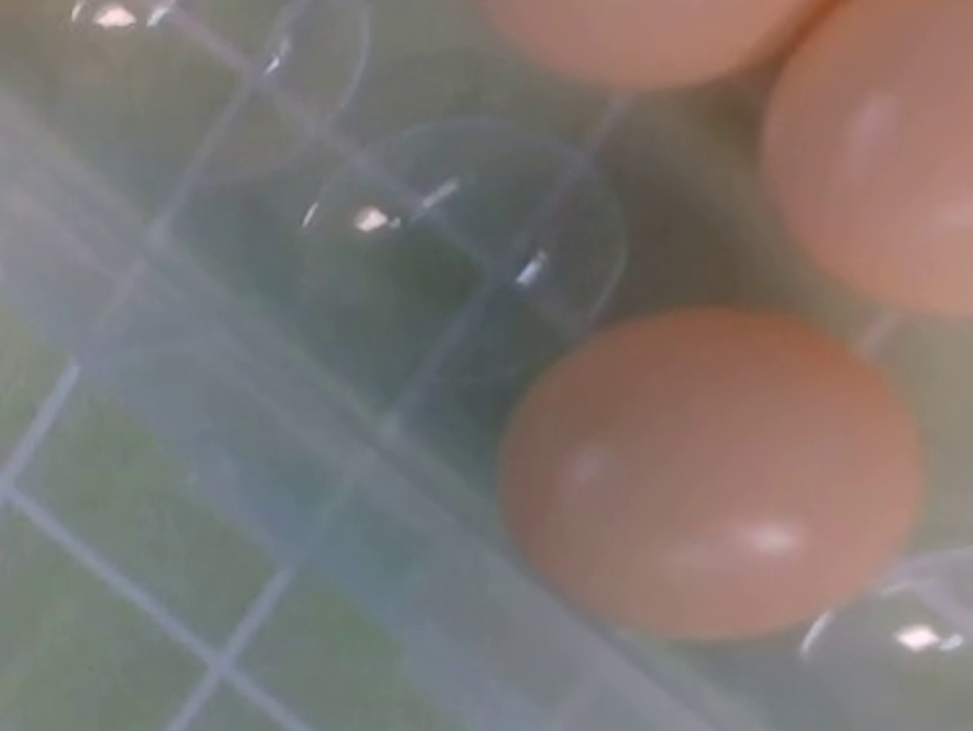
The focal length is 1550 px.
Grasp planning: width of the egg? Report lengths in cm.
5.2 cm
